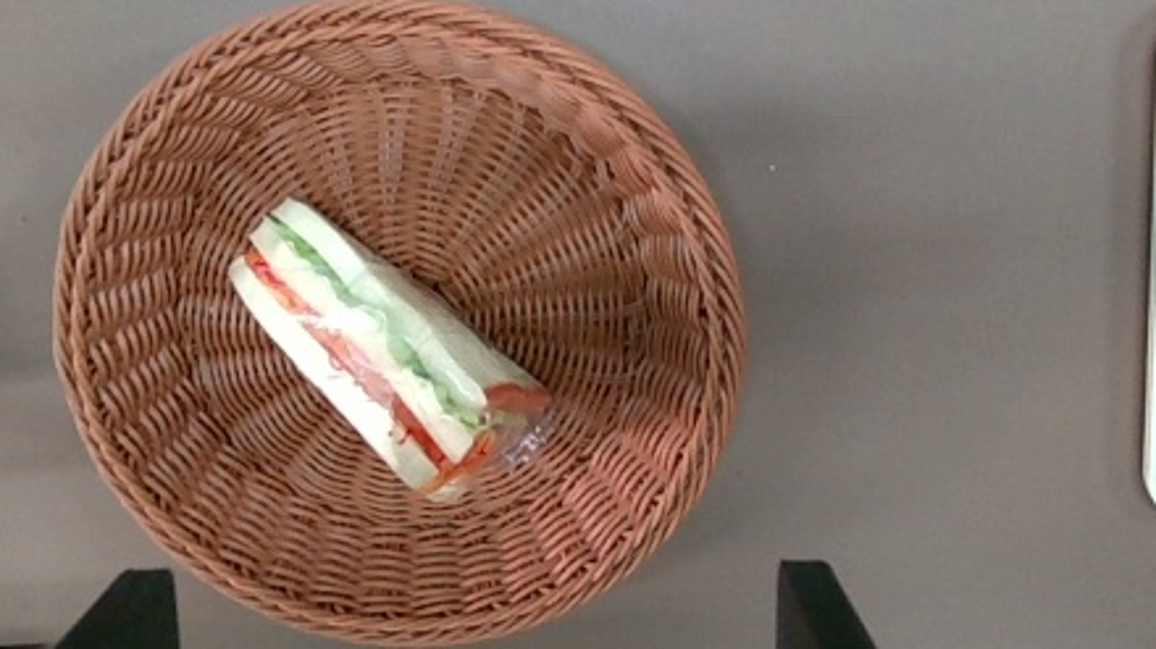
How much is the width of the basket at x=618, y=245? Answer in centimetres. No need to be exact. 29 centimetres
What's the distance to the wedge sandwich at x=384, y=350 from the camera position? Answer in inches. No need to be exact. 15 inches
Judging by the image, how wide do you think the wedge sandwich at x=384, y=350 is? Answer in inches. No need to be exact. 2 inches
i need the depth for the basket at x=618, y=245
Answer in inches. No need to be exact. 18 inches
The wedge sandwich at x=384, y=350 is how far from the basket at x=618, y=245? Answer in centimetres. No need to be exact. 13 centimetres
